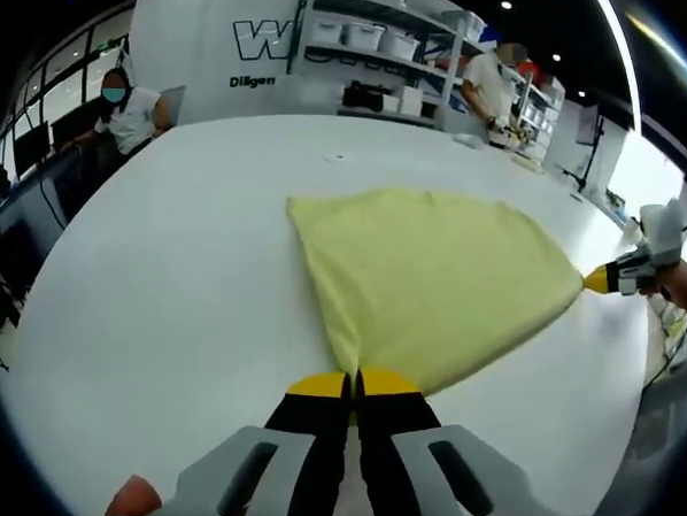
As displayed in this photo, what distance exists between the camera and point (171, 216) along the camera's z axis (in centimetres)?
21.8

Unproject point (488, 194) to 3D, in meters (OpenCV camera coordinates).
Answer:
(0.276, -0.123, 0.396)

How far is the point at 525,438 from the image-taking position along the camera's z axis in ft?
0.287

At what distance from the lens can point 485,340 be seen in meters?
0.140

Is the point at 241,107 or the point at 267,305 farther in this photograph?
the point at 241,107

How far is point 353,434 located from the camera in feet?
0.314

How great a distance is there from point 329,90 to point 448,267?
68.92 inches

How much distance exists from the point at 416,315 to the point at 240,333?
0.113 metres

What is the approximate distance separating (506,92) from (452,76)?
0.980m

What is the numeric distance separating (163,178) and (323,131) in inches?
16.75

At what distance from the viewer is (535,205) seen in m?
0.439

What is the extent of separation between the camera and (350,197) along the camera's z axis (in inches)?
11.05

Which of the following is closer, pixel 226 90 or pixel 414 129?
pixel 414 129

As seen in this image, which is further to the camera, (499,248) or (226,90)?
(226,90)

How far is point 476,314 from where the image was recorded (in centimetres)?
15.7

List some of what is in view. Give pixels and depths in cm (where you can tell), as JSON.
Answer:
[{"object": "big white table", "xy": [155, 274], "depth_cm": 15.7}, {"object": "white shirt", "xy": [132, 125]}]

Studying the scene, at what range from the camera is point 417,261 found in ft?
0.632

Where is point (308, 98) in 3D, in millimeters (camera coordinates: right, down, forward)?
(-256, -1114, 1429)
